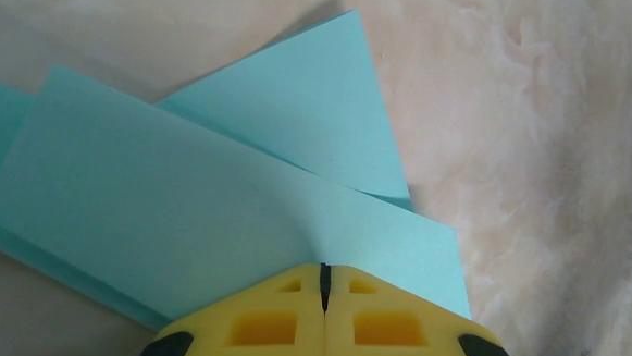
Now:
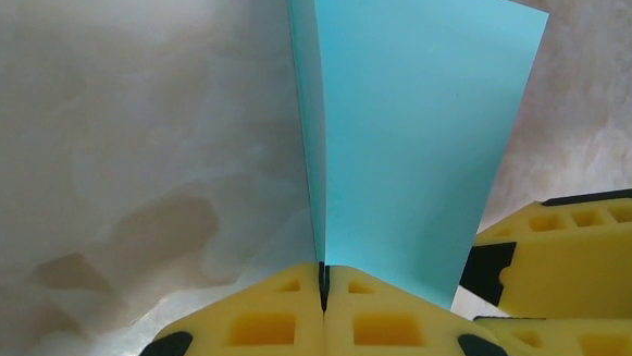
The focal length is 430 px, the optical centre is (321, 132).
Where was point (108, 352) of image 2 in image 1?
out of view
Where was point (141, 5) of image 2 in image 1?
[430, 154]
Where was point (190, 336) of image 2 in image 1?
on the gripper
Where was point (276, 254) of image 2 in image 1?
hidden
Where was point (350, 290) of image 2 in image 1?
on the gripper
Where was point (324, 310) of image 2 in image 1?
on the gripper
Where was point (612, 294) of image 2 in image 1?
out of view
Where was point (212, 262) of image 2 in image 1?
hidden
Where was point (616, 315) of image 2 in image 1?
out of view
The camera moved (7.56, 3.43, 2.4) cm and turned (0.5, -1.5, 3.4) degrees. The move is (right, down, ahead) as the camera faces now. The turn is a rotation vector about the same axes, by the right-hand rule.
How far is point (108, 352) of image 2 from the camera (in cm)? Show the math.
In image 1: out of view, so can't triangulate
Estimated depth ≈ 9.4 cm
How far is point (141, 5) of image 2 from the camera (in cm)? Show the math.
In image 1: (430, 154)
Lens distortion: small
Without the rotation = (430, 154) rotated by (-0.5, 1.5, -3.4) degrees = (443, 151)
Shift in x = 443 - 141 = 302 px
Pixels from centre = 443 - 321 = 122 px
Depth = (focal length * move right - pixels from centre * move ahead) / shift = (430 * 7.56 - 122 * 2.4) / 302 = (3250.8 - 292.8) / 302 = 2958 / 302 = 9.8 cm
